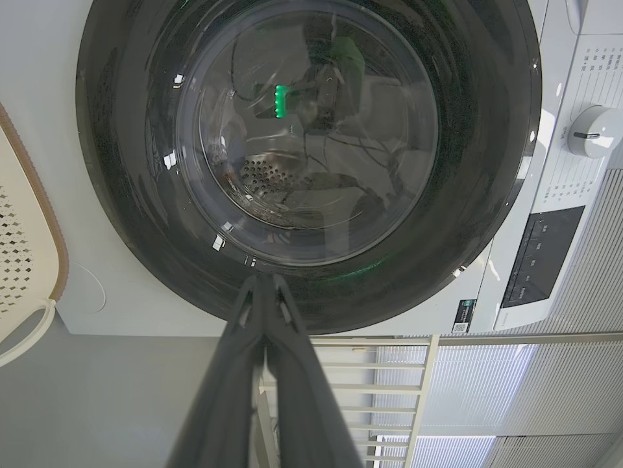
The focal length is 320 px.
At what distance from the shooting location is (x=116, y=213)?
31.9cm

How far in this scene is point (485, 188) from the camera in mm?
320

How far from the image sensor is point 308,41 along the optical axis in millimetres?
299

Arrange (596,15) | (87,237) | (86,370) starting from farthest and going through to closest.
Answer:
(86,370) → (87,237) → (596,15)

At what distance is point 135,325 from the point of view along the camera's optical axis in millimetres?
467

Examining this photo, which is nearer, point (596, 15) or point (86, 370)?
point (596, 15)

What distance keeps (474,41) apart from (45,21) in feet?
1.308

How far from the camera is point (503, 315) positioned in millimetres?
447

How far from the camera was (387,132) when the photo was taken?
33.6cm

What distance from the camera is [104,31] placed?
243 mm

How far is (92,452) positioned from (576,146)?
2.856 feet

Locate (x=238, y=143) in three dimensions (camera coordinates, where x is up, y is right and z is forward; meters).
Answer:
(0.103, -0.084, 0.350)

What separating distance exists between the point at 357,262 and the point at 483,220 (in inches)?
5.28

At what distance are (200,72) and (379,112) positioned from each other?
0.613 feet

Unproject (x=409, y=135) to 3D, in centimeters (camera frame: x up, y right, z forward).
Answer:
(10.1, 9.9, 33.2)

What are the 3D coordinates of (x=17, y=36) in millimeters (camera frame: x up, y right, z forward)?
(204, -300, 271)

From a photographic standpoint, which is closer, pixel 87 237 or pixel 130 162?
pixel 130 162

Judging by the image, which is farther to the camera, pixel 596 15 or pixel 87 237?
pixel 87 237

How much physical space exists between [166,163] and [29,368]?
15.86 inches

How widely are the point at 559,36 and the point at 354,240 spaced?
26.6cm

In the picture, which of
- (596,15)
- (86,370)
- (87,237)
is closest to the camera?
(596,15)

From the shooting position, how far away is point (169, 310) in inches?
17.67

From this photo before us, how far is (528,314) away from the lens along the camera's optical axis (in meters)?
0.456
